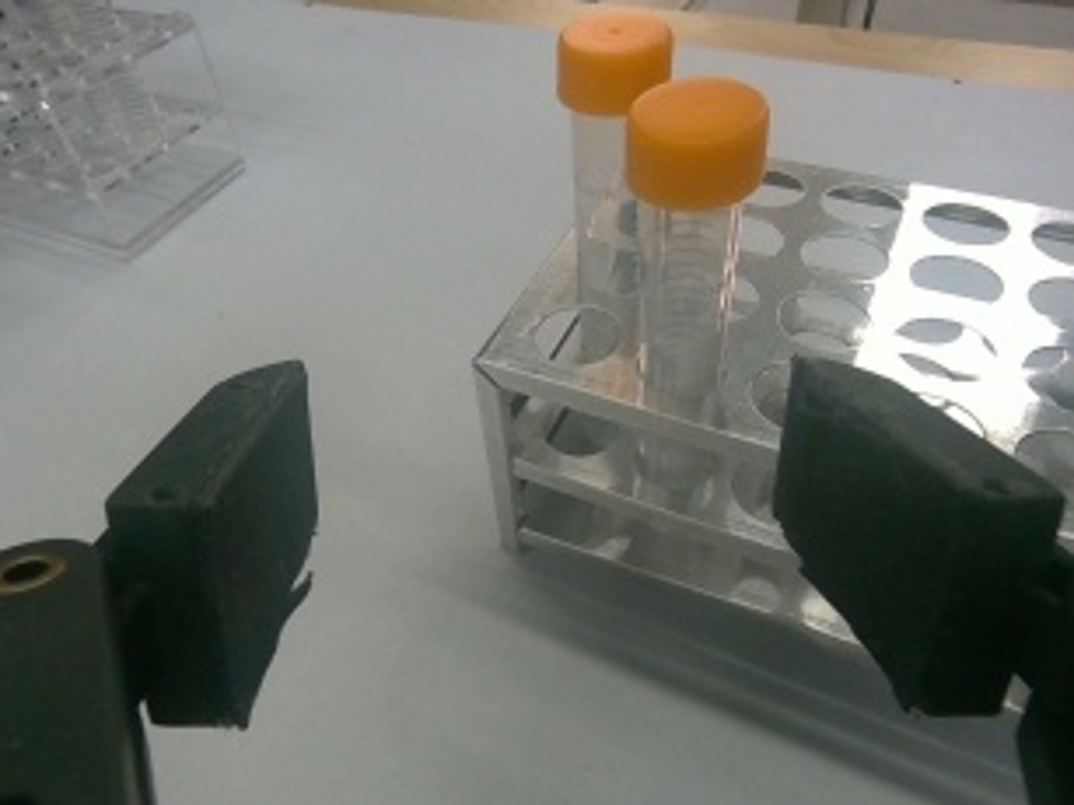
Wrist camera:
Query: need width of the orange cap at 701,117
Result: It measures about 19 millimetres.
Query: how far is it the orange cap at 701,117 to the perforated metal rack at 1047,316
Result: My estimate is 100 millimetres.
